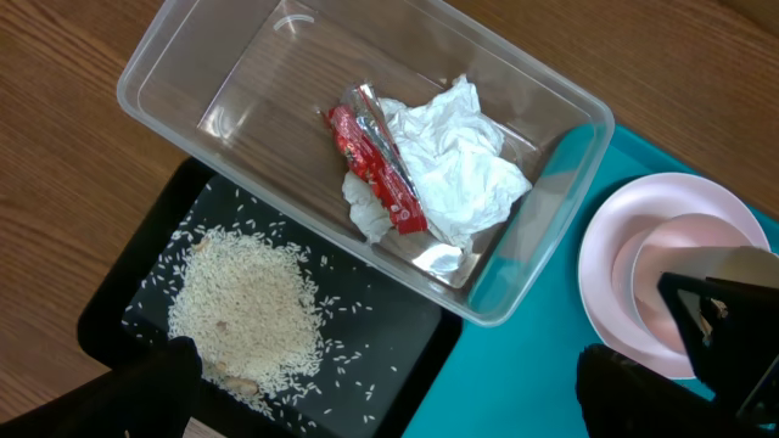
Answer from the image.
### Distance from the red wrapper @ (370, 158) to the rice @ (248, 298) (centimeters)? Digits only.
16.6

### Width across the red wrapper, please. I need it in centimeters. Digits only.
4.0

